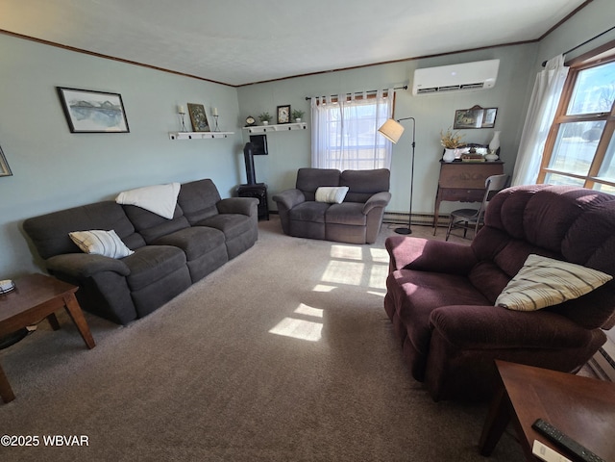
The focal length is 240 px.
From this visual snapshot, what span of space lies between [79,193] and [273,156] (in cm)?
292

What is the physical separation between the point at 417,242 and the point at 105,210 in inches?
119

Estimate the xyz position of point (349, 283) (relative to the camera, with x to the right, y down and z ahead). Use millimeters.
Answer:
(429, 537, 2514)

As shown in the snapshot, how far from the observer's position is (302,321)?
2.01 metres

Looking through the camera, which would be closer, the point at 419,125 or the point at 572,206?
the point at 572,206

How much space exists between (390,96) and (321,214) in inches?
78.8

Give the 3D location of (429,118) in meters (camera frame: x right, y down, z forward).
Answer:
(1.77, -1.63, 3.58)

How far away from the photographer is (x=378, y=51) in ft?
9.98

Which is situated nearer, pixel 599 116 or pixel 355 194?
pixel 599 116

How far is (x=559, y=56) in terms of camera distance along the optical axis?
7.72ft

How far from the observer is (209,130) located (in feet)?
13.2

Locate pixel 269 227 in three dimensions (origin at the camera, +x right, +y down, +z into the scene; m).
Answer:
(-0.67, -0.06, 4.29)

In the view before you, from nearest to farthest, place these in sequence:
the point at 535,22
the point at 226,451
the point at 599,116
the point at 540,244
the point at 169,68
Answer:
1. the point at 226,451
2. the point at 540,244
3. the point at 599,116
4. the point at 535,22
5. the point at 169,68

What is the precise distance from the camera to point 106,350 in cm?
181

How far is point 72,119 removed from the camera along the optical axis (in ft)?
8.02

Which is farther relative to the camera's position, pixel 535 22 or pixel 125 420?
pixel 535 22

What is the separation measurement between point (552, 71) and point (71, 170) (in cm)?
491

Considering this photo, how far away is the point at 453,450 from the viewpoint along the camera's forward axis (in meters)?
1.14

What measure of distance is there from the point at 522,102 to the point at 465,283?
3017mm

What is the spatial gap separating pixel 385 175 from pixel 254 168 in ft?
7.77

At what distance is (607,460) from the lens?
0.70 m

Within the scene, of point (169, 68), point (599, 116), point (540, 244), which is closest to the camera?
point (540, 244)

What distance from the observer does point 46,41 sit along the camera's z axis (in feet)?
7.29
